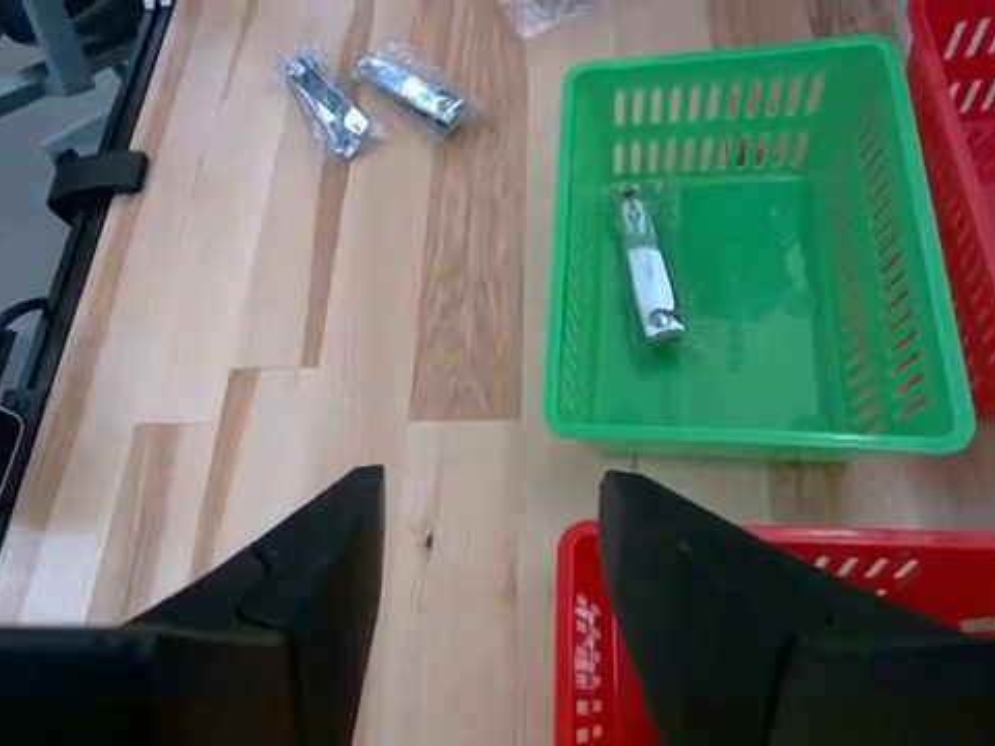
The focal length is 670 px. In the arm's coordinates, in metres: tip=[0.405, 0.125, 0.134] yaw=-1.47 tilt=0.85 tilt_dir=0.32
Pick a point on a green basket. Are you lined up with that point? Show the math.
Green basket: pixel (761, 135)
Where the gripper would land if lowered straight down: (557, 609)
Offset right in the image ~ 0.097 m
Offset up in the image ~ 0.174 m
Image right, in the arm's axes = (cos(yaw), sin(yaw)) = (cos(-1.47), sin(-1.47)) = (0.101, -0.995)
Image up, in the arm's axes = (-sin(yaw), cos(yaw)) = (0.995, 0.101)
Move = offset right * image right + offset up * image up = 0.097 * (0.101, -0.995) + 0.174 * (0.995, 0.101) = (0.183, -0.079) m
Target = tip + move = (0.405, 0.125) + (0.183, -0.079) = (0.588, 0.046) m
Length of the move = sqrt(0.183**2 + (-0.079)**2) = 0.199 m
Lined up (within 0.02 m)? 0.199 >= 0.02, so no
